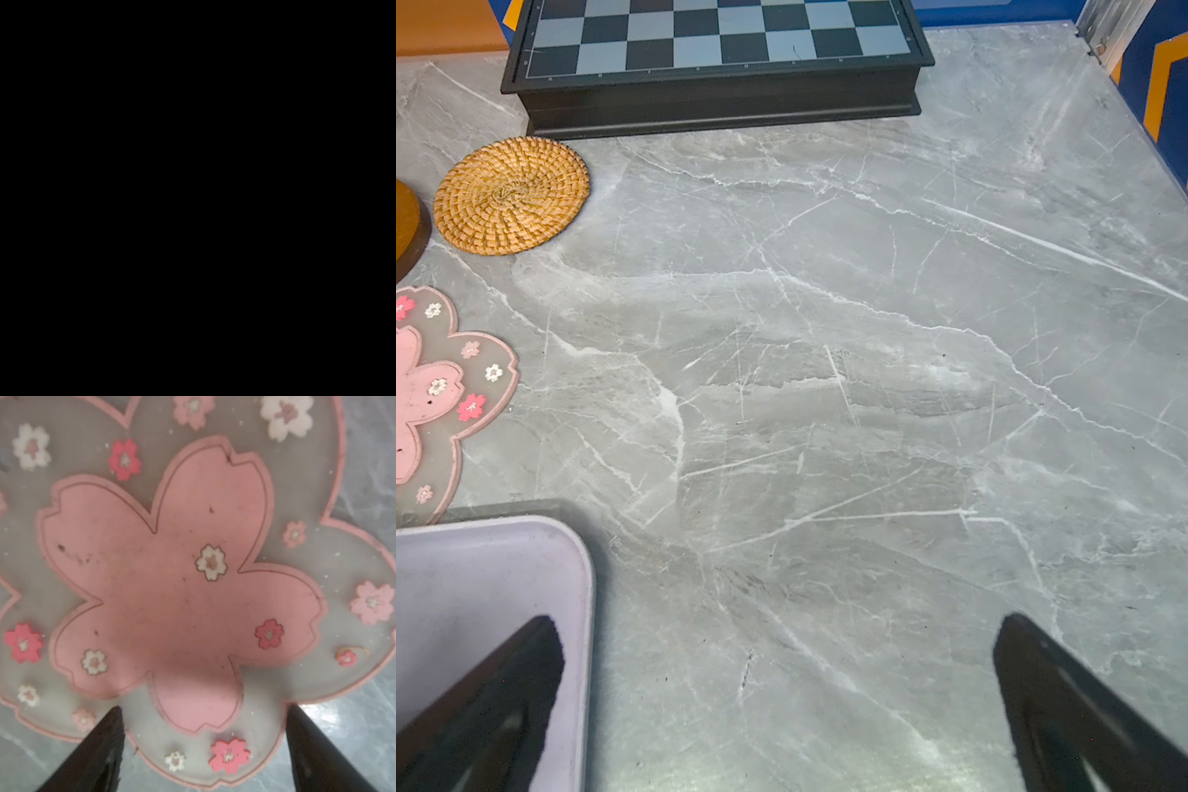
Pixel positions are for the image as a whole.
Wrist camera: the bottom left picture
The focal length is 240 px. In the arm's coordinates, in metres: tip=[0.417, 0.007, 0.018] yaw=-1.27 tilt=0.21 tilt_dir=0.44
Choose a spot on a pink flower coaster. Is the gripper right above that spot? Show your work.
Pink flower coaster: pixel (167, 581)
Going straight down, the gripper lands at: (202, 719)
Gap right in the picture ≈ -0.012 m
Gap up in the picture ≈ 0.053 m
Picture right, in the arm's axes = (cos(yaw), sin(yaw)) = (cos(-1.27), sin(-1.27)) = (0.296, -0.955)
Picture up, in the arm's axes = (-sin(yaw), cos(yaw)) = (0.955, 0.296)
Move = gap right × picture right + gap up × picture up = -0.012 × (0.296, -0.955) + 0.053 × (0.955, 0.296) = (0.047, 0.027) m
Goal = tip + move = (0.417, 0.007) + (0.047, 0.027) = (0.464, 0.034) m
Distance to move = √(0.047² + 0.027²) = 0.054 m
Lined up (within 0.02 m)? 0.054 ≥ 0.02, so no
